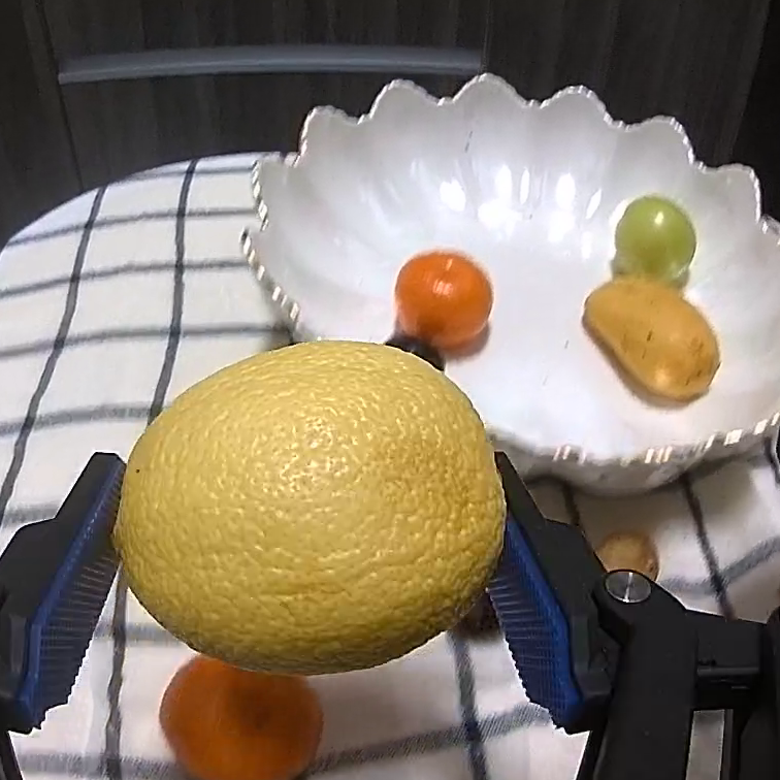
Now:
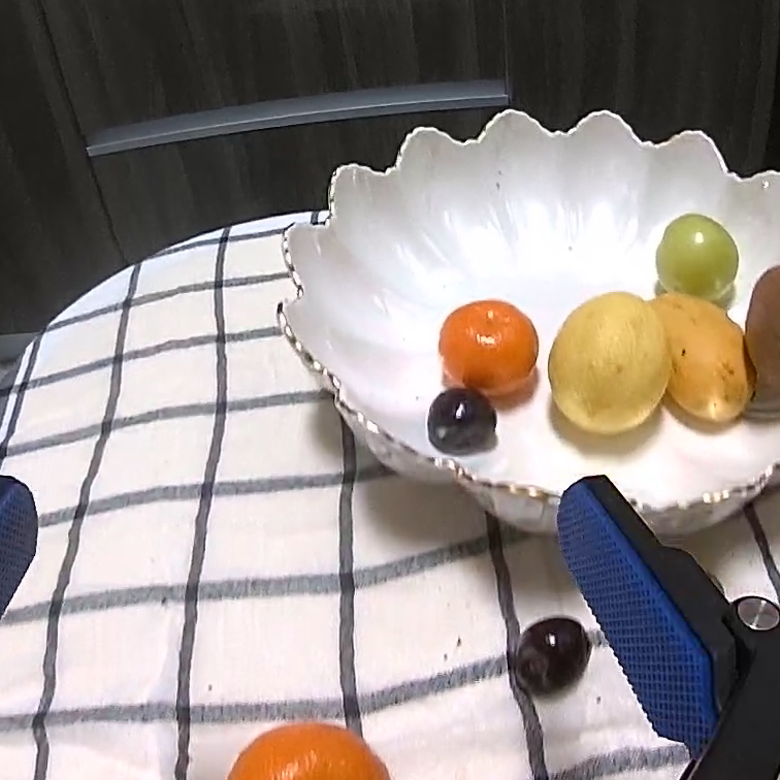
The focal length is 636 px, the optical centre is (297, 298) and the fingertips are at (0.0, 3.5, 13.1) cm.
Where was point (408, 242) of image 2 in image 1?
[373, 190]
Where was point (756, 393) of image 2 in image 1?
[701, 370]
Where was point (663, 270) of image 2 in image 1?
[621, 245]
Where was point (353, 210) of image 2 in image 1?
[323, 153]
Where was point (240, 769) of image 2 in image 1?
[174, 691]
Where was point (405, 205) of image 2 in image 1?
[374, 154]
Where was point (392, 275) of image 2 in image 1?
[355, 220]
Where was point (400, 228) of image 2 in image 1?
[367, 175]
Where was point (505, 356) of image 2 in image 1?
[458, 307]
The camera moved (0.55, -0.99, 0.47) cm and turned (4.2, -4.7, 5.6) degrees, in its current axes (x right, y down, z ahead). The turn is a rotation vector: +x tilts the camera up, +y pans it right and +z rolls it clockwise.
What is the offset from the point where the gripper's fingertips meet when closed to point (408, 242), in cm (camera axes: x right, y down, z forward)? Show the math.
Same point in image 1: (373, 190)
Lens distortion: too large to triangulate
Depth by eye: about 35.5 cm
Right of the camera = (x - centre x) * depth / focal length = (408 - 297) * 35.5 / 636 = 6.2 cm
Down from the camera = (y - centre y) * depth / focal length = (242 - 298) * 35.5 / 636 = -3.1 cm
Offset = (right, down, depth) - fingertips = (6.2, -3.1, 35.5) - (0.0, 3.5, 13.1) = (6.2, -6.6, 22.4) cm
Is that point where the fingertips would close? no
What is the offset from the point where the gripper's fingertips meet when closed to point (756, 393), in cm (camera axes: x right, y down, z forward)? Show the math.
Same point in image 1: (701, 370)
Lens distortion: too large to triangulate
Depth by eye: about 22.1 cm
Right of the camera: about 19.9 cm
Down from the camera: about 4.1 cm
Offset = (right, down, depth) - fingertips = (19.9, 4.1, 22.1) - (0.0, 3.5, 13.1) = (19.9, 0.6, 9.0) cm
Is that point where the fingertips would close? no
